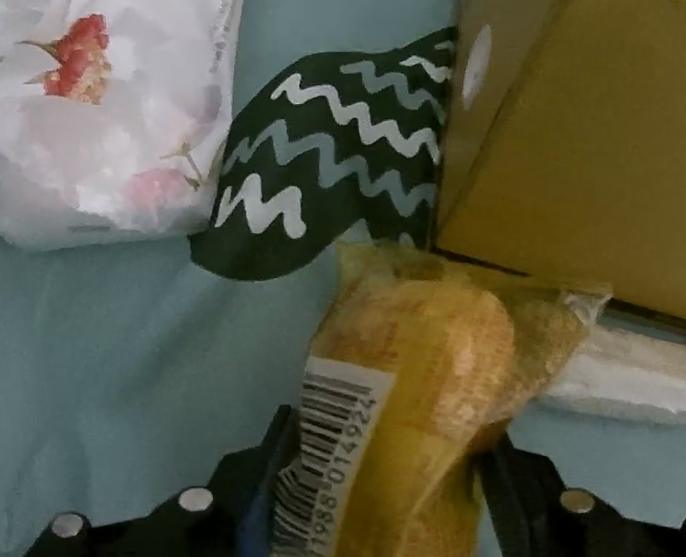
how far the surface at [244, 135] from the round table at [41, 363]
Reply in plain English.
The distance is about 4 inches.
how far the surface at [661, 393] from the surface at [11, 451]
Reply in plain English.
The distance is about 9 inches.
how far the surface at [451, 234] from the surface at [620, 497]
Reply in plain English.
The distance is about 4 inches.
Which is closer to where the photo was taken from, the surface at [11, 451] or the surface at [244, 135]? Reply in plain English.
the surface at [11, 451]
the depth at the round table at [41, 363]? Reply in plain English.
Estimated at 5 inches.
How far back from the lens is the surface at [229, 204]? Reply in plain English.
The camera is 6 inches from the surface at [229, 204].
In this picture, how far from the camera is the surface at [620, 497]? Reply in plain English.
It's 5 inches away.
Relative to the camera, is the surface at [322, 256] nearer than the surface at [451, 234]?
Nope.
